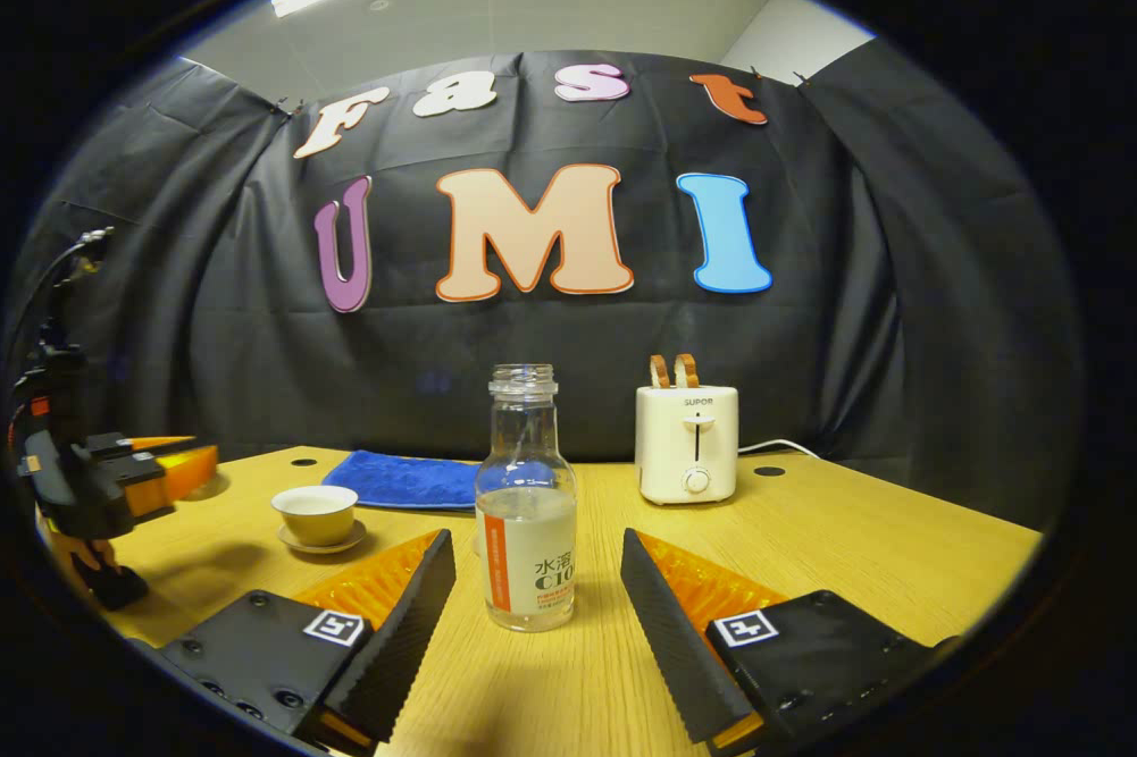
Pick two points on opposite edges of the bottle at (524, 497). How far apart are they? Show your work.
True span ≈ 5.6 cm
Endpoints: (476, 499), (575, 495)
Span in the image = √((575 − 476)² + (499 − 495)²) = 99 px
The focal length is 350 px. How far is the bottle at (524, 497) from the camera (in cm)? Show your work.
Depth = focal length × true span / span in the image = 350 × 5.6 / 99 = 19.8 cm
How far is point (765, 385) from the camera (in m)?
0.567
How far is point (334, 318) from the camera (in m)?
0.602
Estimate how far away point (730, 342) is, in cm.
55.9
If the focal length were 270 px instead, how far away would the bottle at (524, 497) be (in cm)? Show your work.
Depth = focal length × true span / span in the image = 270 × 5.6 / 99 = 15.3 cm
